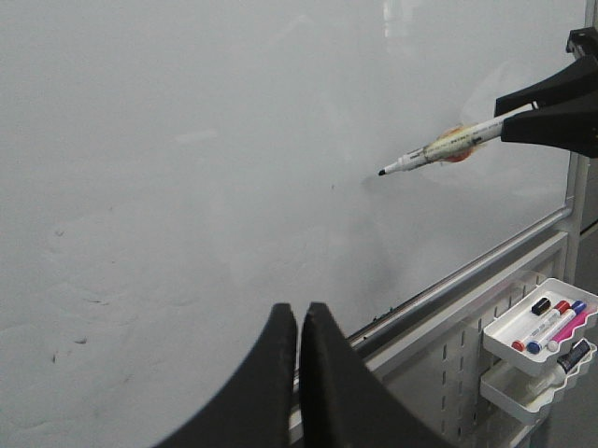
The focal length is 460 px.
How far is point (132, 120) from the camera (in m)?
0.283
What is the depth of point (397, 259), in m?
0.481
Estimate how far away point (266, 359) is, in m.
0.084
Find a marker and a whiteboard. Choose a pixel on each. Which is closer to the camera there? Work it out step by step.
Marker: pixel (455, 144), depth ≈ 37.3 cm
Whiteboard: pixel (196, 147), depth ≈ 31.2 cm
Depths: 31.2 < 37.3
Closer: whiteboard
